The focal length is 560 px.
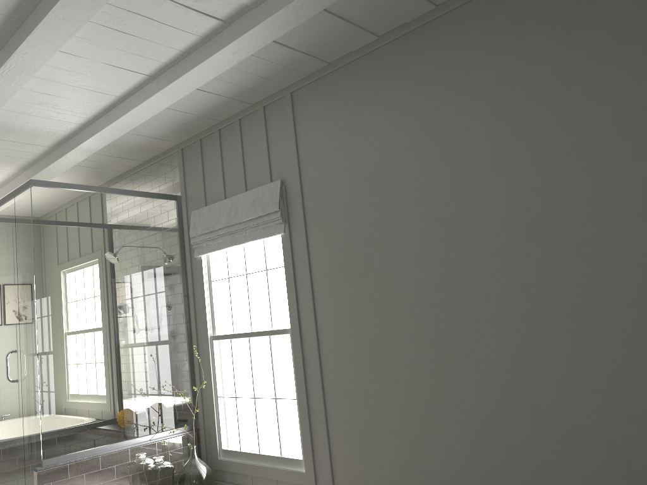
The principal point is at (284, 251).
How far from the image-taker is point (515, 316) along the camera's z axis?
2647mm

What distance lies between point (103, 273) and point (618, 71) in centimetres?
337

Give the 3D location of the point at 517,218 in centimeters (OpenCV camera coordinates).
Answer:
(111, -15, 265)

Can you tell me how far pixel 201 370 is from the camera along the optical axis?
14.4 feet

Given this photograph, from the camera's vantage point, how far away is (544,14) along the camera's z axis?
2.58 meters

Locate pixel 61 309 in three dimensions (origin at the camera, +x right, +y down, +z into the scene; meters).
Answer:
(-1.53, 0.40, 3.83)

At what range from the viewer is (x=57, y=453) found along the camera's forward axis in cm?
366

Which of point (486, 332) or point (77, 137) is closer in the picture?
point (486, 332)

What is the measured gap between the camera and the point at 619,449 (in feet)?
7.63

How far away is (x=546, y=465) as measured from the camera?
253 cm

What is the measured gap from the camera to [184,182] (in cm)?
460

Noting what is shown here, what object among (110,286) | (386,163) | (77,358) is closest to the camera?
(386,163)

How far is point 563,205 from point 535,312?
50 cm

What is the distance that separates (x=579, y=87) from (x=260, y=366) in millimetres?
2578

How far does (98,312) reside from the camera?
13.2 feet

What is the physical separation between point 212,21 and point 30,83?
1253 mm

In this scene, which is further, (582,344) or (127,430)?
(127,430)

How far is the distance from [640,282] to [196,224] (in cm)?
304

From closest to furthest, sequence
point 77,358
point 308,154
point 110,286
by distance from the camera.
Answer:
point 308,154, point 77,358, point 110,286

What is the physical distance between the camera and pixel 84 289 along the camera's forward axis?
3.98 metres

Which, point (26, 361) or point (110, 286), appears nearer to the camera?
point (26, 361)

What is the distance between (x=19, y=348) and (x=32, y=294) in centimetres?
44

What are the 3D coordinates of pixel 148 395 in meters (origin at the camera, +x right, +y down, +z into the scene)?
(-1.02, 1.08, 4.19)
